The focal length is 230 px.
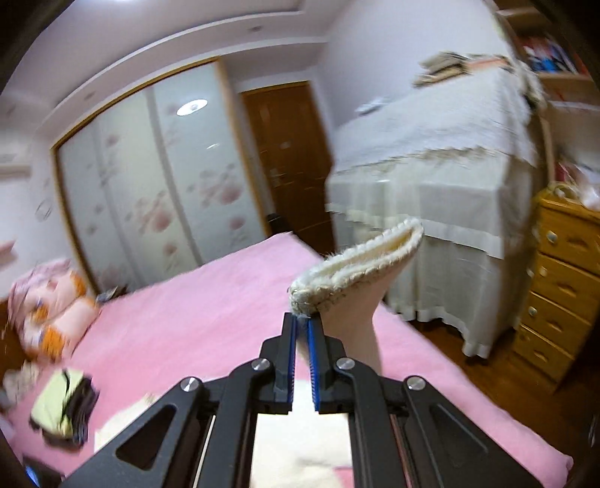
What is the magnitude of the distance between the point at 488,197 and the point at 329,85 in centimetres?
247.6

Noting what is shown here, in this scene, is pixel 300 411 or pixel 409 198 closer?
pixel 300 411

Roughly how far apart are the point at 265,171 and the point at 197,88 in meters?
1.327

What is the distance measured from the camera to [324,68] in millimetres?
2109

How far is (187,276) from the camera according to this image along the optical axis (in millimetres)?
1297

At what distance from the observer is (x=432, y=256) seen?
0.939 m

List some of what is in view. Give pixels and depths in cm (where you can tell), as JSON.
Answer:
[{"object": "wooden drawer chest", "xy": [563, 270]}, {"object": "bed", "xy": [188, 315], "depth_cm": 81.6}, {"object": "sliding wardrobe", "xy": [150, 180], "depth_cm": 172.7}]

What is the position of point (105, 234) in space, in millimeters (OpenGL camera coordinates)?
(-2024, 241, -1736)

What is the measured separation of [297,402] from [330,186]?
1.727 meters

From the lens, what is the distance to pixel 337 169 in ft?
5.624

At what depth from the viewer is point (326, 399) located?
0.215 feet

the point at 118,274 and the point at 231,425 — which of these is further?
the point at 118,274

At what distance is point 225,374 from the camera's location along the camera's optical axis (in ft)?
1.559

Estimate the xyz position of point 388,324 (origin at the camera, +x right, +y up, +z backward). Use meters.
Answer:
(0.201, -0.154, -0.490)

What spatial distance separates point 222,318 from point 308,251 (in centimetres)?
53.0

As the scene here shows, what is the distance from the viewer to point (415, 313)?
3.600 ft

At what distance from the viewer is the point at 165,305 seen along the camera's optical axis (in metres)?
0.981

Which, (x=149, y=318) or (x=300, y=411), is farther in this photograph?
(x=149, y=318)
